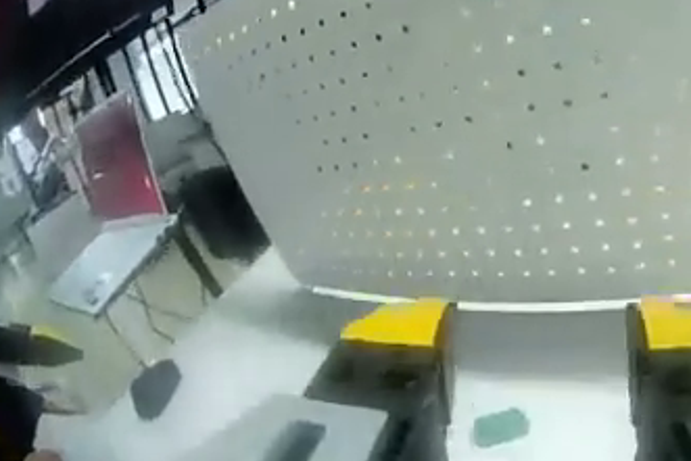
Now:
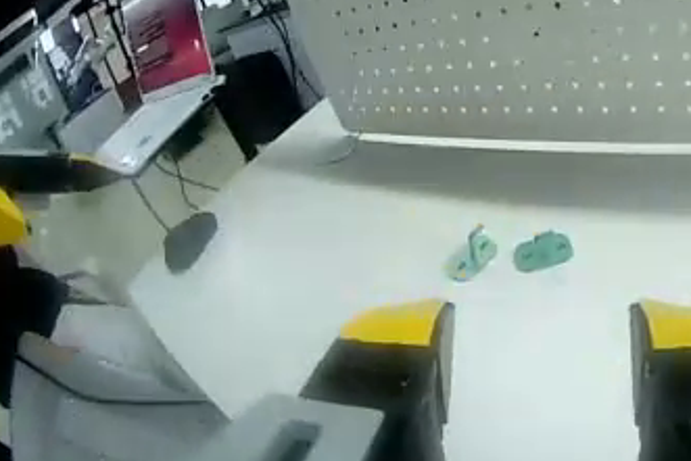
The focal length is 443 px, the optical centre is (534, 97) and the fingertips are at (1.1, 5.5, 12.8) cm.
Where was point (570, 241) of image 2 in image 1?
[527, 418]
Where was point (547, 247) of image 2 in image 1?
[506, 424]
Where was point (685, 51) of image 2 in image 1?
[632, 186]
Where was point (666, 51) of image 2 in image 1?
[613, 188]
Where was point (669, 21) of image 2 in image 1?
[612, 157]
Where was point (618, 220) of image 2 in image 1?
[579, 383]
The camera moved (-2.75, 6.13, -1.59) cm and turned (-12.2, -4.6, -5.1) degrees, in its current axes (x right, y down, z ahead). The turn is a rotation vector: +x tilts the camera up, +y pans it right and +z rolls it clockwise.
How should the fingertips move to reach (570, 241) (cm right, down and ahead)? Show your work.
Match in image 1: (527, 418)
Lens distortion: too large to triangulate
Depth ≈ 32.7 cm
Right of the camera ≈ 2.8 cm
Down from the camera ≈ 11.1 cm
Offset = (right, down, depth) - fingertips = (2.8, 11.1, 32.7) - (1.1, 5.5, 12.8) = (1.7, 5.6, 19.9) cm
Between the fingers? no
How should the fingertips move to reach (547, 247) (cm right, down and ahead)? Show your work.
Match in image 1: (506, 424)
Lens distortion: too large to triangulate
Depth ≈ 32.9 cm
Right of the camera ≈ 1.1 cm
Down from the camera ≈ 11.6 cm
Offset = (right, down, depth) - fingertips = (1.1, 11.6, 32.9) - (1.1, 5.5, 12.8) = (0.0, 6.1, 20.1) cm
Between the fingers? no
